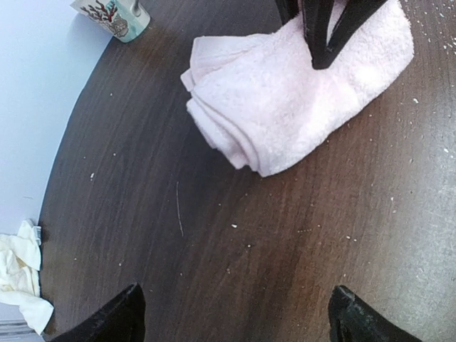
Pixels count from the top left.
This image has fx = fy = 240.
How far is the mug from the fingertips along the camera's axes (x right, y down, z forward)? Express x, y, z in cm as the signed offset from the fingertips to it.
-19.2, -33.0, 22.9
